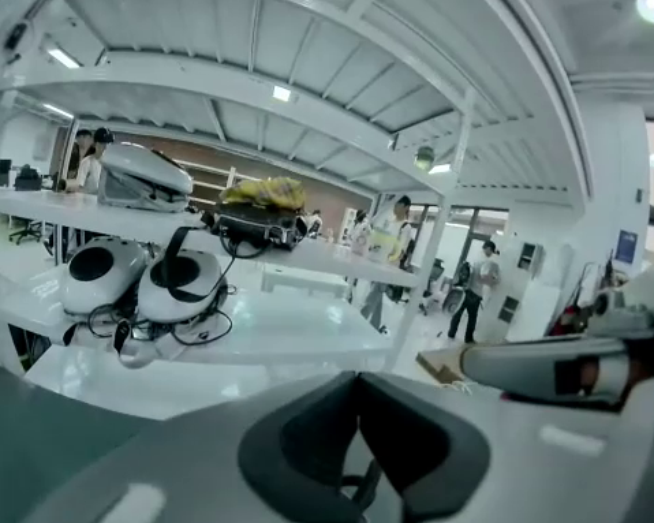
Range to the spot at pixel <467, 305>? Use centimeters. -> 267.2 centimeters
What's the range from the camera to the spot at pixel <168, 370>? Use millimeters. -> 955 millimeters
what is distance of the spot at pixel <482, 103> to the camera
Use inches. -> 60.0 inches
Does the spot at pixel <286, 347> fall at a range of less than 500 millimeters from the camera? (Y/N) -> N
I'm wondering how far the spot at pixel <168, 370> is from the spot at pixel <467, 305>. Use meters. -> 3.508 meters
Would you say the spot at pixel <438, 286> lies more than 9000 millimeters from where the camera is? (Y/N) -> N
